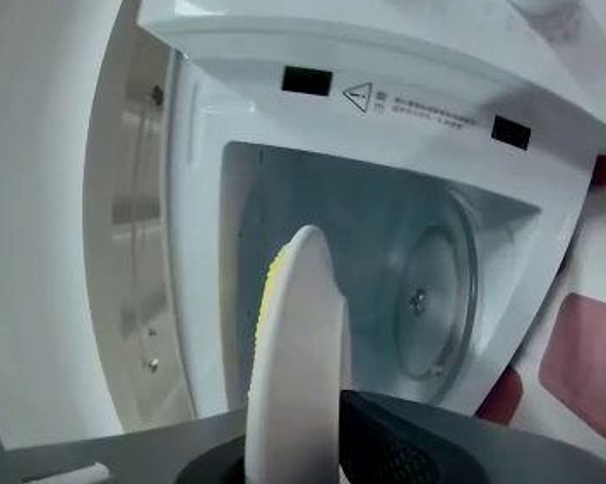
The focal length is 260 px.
camera to the spot at pixel (x=492, y=60) distance pls
[centimetres] -> About 7.0 cm.
distance from camera to the spot at pixel (x=281, y=445) in centimetres? -> Maybe 6.4 cm.
What's the range from the camera to the spot at pixel (x=197, y=260) in centimetres? -> The camera is 15.4 cm from the spot at pixel (x=197, y=260).
